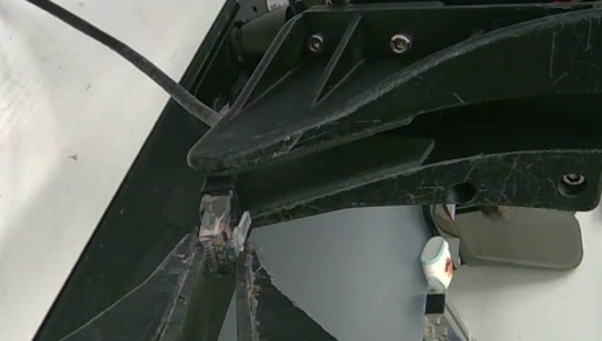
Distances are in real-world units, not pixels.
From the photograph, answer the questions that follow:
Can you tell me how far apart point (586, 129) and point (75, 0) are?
31.4 cm

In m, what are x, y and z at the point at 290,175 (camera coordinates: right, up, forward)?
(-0.004, -0.002, 0.171)

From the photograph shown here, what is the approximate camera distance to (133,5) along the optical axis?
413mm

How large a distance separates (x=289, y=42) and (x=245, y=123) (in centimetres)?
4.1

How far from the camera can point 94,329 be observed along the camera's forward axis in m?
0.084

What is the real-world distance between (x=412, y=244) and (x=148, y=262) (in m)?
0.511

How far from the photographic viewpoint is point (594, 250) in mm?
2510

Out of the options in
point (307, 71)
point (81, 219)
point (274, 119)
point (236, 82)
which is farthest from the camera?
point (236, 82)

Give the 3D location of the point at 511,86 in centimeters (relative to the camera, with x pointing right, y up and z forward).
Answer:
(6.0, 2.4, 17.0)

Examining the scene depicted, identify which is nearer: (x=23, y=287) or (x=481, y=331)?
(x=23, y=287)

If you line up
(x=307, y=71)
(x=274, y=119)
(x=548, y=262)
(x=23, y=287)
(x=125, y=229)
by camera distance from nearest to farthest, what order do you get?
1. (x=274, y=119)
2. (x=307, y=71)
3. (x=23, y=287)
4. (x=125, y=229)
5. (x=548, y=262)

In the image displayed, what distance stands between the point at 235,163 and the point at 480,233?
245.5 centimetres

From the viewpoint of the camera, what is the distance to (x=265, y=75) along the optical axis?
0.184 m

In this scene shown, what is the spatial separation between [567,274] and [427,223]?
1899mm

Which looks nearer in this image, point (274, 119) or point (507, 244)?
point (274, 119)

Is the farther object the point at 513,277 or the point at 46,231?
the point at 513,277

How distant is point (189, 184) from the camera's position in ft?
1.407

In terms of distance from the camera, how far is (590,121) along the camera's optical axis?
0.180 meters

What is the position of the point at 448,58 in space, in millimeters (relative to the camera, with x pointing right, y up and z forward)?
(40, 31, 163)

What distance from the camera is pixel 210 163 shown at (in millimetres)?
155

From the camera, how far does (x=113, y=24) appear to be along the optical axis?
392 millimetres

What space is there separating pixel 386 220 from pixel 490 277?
2.061 metres

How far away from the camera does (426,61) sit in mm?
165
